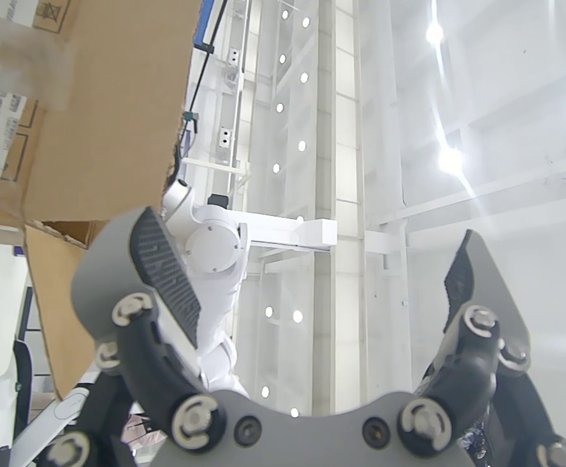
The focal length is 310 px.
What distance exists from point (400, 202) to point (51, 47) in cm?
450.5

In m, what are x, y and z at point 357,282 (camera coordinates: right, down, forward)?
(1.198, 0.784, 4.822)

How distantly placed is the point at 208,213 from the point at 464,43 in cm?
455.7

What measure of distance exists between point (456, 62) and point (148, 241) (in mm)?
4597

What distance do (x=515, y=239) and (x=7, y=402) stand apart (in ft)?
13.627

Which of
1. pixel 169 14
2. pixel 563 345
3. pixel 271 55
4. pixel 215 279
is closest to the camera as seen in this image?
pixel 169 14

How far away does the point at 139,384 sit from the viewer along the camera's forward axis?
0.073 m

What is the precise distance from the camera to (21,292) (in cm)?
68.1

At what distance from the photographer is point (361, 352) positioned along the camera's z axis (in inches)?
185.62

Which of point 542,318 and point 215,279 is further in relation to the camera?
point 542,318

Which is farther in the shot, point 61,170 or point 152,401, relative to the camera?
point 61,170

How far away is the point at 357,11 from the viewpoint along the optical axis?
505.8 centimetres

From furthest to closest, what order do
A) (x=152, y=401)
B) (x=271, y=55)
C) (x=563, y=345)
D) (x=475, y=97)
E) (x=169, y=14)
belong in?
1. (x=271, y=55)
2. (x=475, y=97)
3. (x=563, y=345)
4. (x=169, y=14)
5. (x=152, y=401)

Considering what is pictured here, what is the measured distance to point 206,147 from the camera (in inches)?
238.77

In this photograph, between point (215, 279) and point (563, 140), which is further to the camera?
point (563, 140)

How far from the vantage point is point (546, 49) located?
2.679m

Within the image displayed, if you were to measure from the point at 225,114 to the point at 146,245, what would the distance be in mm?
6614

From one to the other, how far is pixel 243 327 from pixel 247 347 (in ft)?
1.316

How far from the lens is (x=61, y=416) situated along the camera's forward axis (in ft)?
5.578

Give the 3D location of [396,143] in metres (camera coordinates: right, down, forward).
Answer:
(1.688, -1.354, 4.360)

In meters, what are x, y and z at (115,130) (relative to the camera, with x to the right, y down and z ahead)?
(-0.099, -0.061, 0.182)

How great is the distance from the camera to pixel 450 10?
3.605m

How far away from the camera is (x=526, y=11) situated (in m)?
2.821
